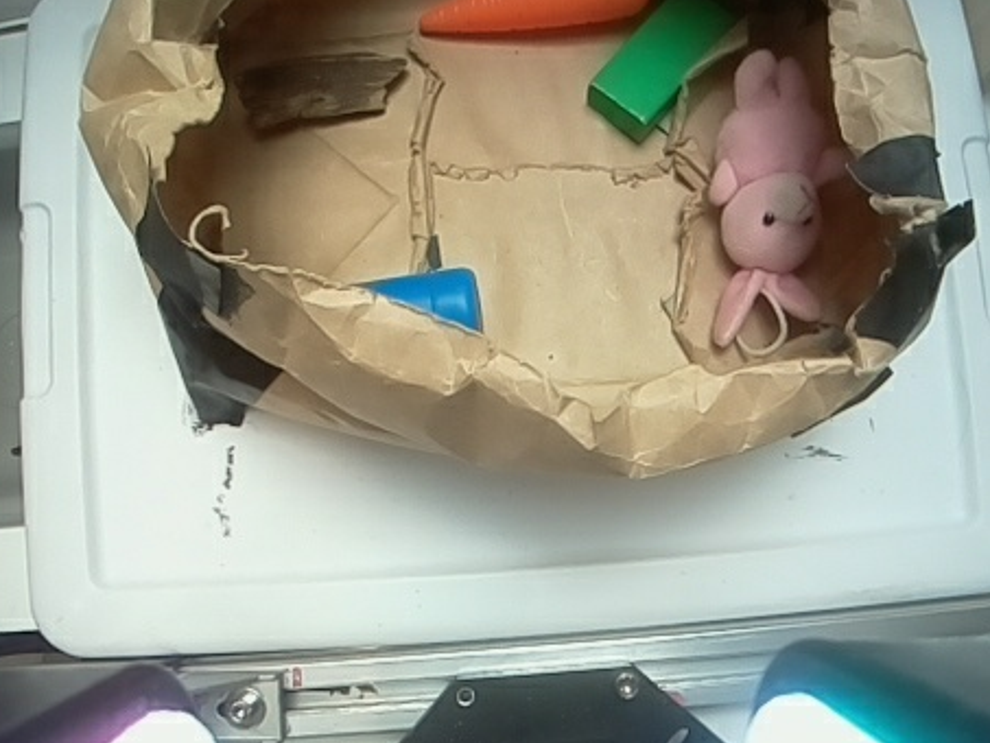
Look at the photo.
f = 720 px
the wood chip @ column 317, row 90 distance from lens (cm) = 29
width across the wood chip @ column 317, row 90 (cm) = 3
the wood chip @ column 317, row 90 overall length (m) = 0.07
